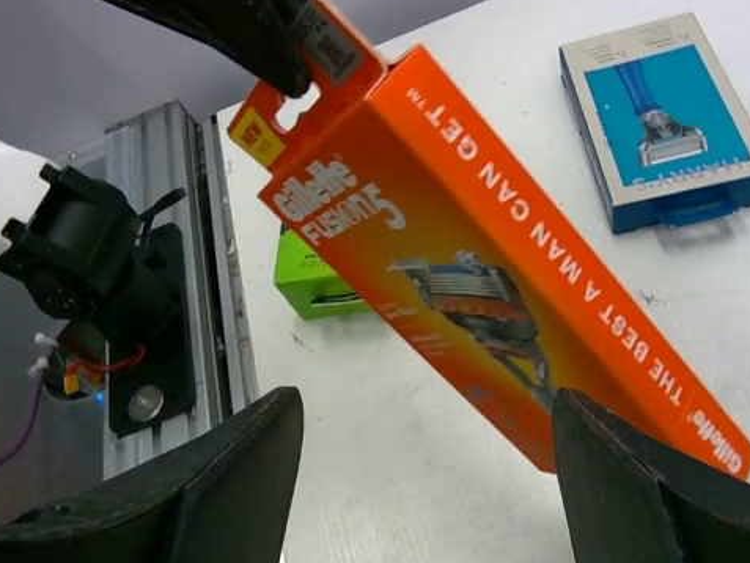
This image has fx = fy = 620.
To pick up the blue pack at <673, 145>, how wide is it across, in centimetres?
11.5 cm.
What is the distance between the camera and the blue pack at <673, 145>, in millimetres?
449 mm.
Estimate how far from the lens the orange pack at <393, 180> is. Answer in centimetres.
17.0 cm.
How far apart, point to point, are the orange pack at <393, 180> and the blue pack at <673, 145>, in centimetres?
34.7 cm.
